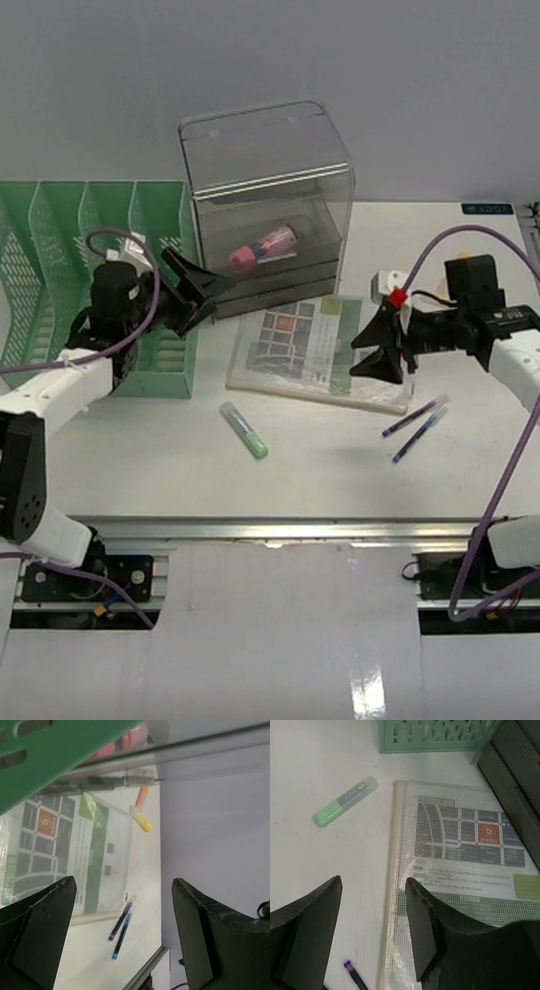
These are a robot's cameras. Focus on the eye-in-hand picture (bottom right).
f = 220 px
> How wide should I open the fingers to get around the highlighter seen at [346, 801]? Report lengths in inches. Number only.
1.0
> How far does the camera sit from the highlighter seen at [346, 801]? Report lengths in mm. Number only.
352
